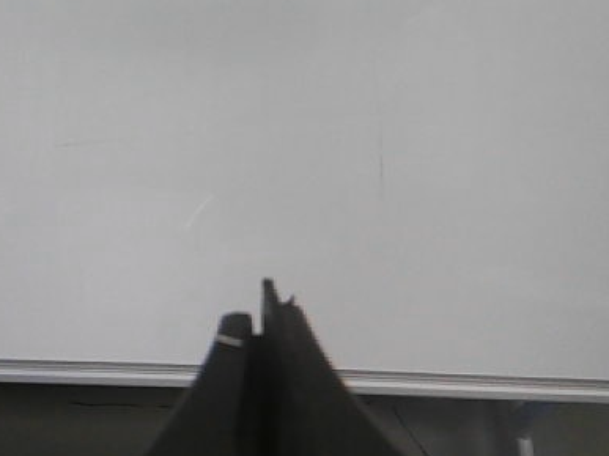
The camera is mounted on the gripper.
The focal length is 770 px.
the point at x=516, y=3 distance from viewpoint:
40 centimetres
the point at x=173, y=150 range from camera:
43 centimetres
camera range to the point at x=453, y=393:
52 centimetres
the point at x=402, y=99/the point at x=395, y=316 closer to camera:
the point at x=402, y=99
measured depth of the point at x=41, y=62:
40 centimetres
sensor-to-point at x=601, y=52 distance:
41 centimetres
